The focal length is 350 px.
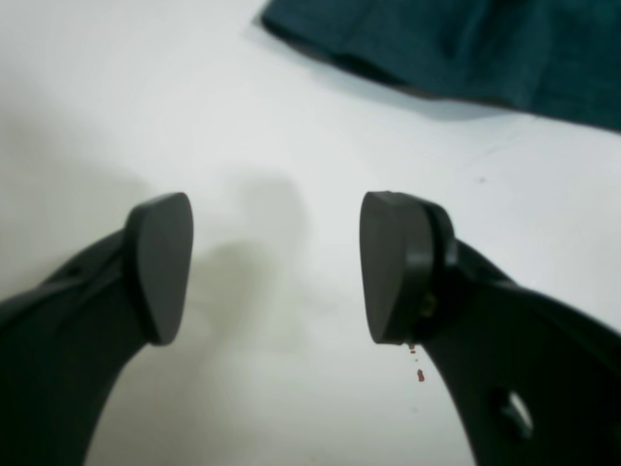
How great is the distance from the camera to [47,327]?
0.06m

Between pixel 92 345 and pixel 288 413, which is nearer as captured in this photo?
pixel 92 345

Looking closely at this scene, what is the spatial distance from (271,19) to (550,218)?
0.15 meters

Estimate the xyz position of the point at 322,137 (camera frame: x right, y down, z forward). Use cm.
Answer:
(0.5, -4.4, 16.7)

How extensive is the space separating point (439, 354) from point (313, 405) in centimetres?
9.8

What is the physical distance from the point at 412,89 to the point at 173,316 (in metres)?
0.14

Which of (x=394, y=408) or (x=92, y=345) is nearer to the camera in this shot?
(x=92, y=345)

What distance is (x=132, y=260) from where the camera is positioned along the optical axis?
78 mm

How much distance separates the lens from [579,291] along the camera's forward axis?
15.4 centimetres

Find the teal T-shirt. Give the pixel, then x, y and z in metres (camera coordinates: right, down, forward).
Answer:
[514, 51], at (0.083, -0.074, 0.150)

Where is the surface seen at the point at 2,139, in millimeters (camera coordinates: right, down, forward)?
(-172, -52, 184)

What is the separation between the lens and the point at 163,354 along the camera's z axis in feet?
0.57

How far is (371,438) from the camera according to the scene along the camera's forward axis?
0.16m

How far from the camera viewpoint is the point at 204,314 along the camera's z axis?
0.17 m

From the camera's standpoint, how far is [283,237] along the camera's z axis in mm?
167

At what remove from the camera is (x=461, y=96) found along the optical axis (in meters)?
0.15

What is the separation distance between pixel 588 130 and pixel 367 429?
0.526 feet
